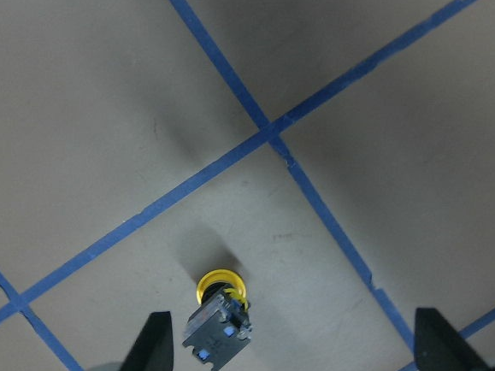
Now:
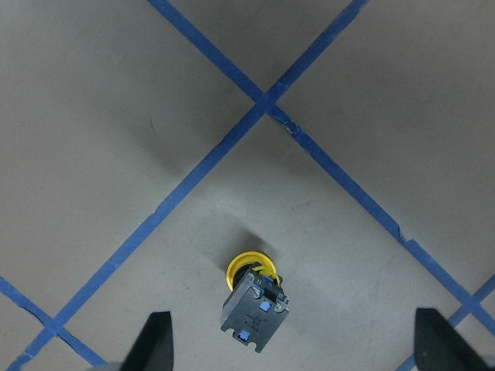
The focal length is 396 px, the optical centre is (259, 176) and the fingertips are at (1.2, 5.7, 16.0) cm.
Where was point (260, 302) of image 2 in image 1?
[225, 326]
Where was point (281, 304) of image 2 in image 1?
[244, 331]
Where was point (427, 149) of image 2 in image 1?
[413, 206]
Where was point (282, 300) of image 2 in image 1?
[246, 327]
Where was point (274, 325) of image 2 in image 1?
[233, 350]
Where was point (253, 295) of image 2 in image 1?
[219, 318]
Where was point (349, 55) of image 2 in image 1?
[358, 105]
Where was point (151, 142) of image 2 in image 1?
[151, 146]
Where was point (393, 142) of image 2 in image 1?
[383, 194]
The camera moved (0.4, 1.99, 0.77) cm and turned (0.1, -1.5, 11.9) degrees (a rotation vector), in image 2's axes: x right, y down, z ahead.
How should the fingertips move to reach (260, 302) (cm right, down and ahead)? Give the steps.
Match in image 1: (225, 326)
Lens distortion: small
With the camera's turn undone = (225, 326) rotated by (-0.1, 1.5, -11.9) degrees = (267, 329)
Disparity in y = 329 - 302 = 27 px
Pixels from centre = 329 - 176 = 153 px
Depth = (focal length · move down - pixels from centre · move ahead) / disparity = (396 · 1.99 - 153 · 0.77) / 27 = (788.04 - 117.81) / 27 = 670.23 / 27 = 24.8 cm
Right of the camera = (x - centre x) · depth / focal length = (260 - 259) · 24.8 / 396 = 0.1 cm
Down from the camera = (y - centre y) · depth / focal length = (302 - 176) · 24.8 / 396 = 7.9 cm
Offset = (right, down, depth) - fingertips = (0.1, 7.9, 24.8) - (1.2, 5.7, 16.0) = (-1.1, 2.2, 8.8) cm
Would closing now pinch that exact spot? no
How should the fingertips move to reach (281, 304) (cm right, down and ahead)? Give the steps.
Match in image 1: (244, 331)
Lens distortion: small
With the camera's turn undone = (244, 331) rotated by (-0.1, 1.5, -11.9) degrees = (287, 331)
Disparity in y = 331 - 304 = 27 px
Pixels from centre = 331 - 176 = 155 px
Depth = (focal length · move down - pixels from centre · move ahead) / disparity = (396 · 1.99 - 155 · 0.77) / 27 = (788.04 - 119.35) / 27 = 668.69 / 27 = 24.8 cm
Right of the camera = (x - centre x) · depth / focal length = (281 - 259) · 24.8 / 396 = 1.4 cm
Down from the camera = (y - centre y) · depth / focal length = (304 - 176) · 24.8 / 396 = 8.0 cm
Offset = (right, down, depth) - fingertips = (1.4, 8.0, 24.8) - (1.2, 5.7, 16.0) = (0.2, 2.3, 8.8) cm
Would closing now pinch that exact spot? no
